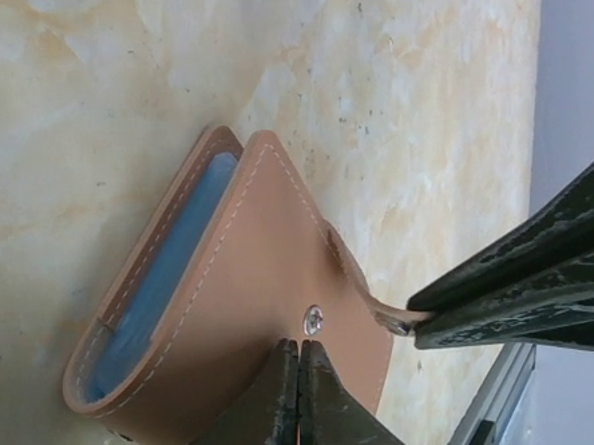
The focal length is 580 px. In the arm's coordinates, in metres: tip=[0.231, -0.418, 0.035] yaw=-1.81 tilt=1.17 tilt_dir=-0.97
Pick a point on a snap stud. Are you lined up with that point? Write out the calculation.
Snap stud: at (312, 317)
Going straight down, the gripper lands at: (228, 343)
Gap right in the picture ≈ 0.010 m
Gap up in the picture ≈ 0.007 m
Picture right, in the arm's axes = (cos(yaw), sin(yaw)) = (cos(-1.81), sin(-1.81)) = (-0.237, -0.972)
Picture up, in the arm's axes = (-sin(yaw), cos(yaw)) = (0.972, -0.237)
Move = gap right × picture right + gap up × picture up = 0.010 × (-0.237, -0.972) + 0.007 × (0.972, -0.237) = (0.004, -0.011) m
Target = tip + move = (0.231, -0.418) + (0.004, -0.011) = (0.235, -0.429) m
Length of the move = √(0.004² + (-0.011)²) = 0.012 m
Lined up (within 0.02 m)? 0.012 < 0.02, so yes
